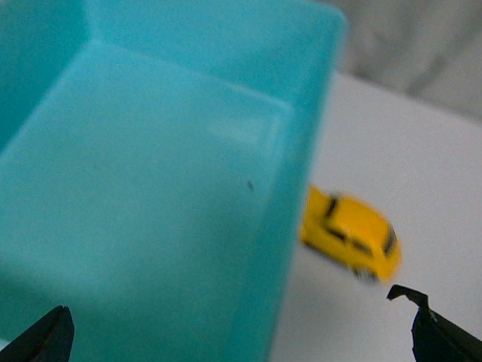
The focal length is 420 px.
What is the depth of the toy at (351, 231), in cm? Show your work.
True size ≈ 5.1 cm
Edge pixels: (335, 261), (368, 204)
Size in the image = √((368 - 335)² + (261 - 204)²) = 66 px
Depth = focal length × true size / size in the image = 420 × 5.1 / 66 = 32.5 cm
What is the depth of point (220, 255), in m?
0.337
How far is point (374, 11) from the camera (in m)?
0.369
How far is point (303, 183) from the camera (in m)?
0.250
